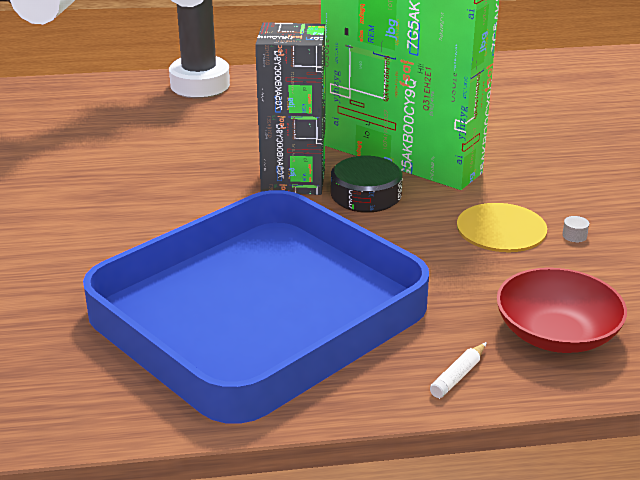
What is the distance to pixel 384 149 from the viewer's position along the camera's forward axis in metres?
1.276

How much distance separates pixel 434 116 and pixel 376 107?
0.083 m

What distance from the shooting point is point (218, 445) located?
0.862 meters

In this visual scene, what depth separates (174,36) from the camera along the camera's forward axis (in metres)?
4.090

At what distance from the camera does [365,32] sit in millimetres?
1214

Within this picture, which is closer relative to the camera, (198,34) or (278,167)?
(278,167)

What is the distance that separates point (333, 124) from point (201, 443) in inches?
22.08

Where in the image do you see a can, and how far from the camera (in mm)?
[366,184], 1174 mm

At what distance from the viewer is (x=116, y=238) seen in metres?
1.141

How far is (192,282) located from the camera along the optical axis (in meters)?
1.062

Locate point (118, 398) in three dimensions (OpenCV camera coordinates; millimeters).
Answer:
(-181, 142, 912)

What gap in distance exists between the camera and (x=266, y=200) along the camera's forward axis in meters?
1.146

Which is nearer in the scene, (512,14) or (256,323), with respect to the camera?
(256,323)

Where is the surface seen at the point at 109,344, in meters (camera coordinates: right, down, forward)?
(-0.202, 0.100, 0.979)

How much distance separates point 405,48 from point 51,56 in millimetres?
2987

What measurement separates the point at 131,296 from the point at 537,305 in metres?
0.411

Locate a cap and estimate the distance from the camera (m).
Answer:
(575, 229), 1.124 m

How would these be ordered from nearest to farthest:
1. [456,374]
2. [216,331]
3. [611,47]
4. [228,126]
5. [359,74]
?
[456,374], [216,331], [359,74], [228,126], [611,47]

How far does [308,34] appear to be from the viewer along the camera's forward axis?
1.151 metres
